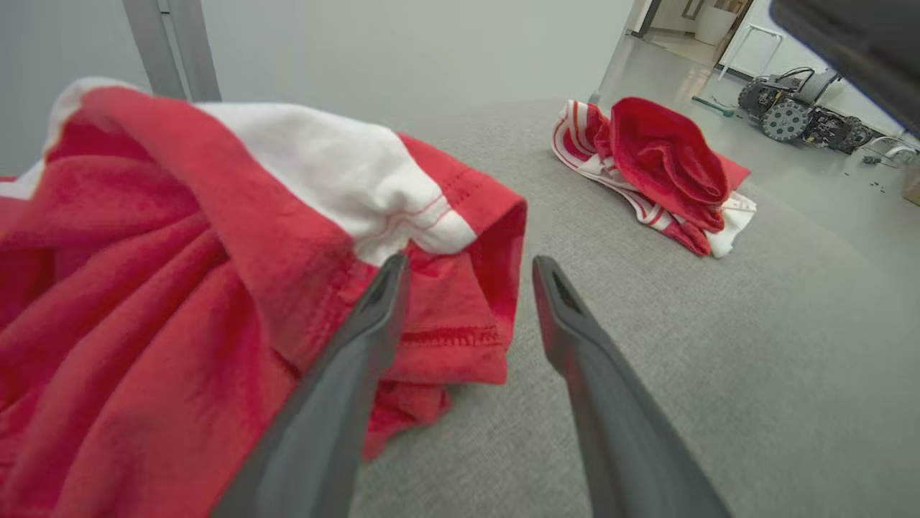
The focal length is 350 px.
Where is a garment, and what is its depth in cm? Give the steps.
Location: (640, 153)
Endpoints: (572, 100), (742, 229)
Size in the image = √((742 - 572)² + (229 - 100)²) = 213 px
True size ≈ 18.5 cm
Distance from the camera = focal length · true size / size in the image = 350 · 18.5 / 213 = 30.4 cm
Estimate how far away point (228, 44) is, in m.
0.464
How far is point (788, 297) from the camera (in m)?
0.256
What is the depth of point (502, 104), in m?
0.446
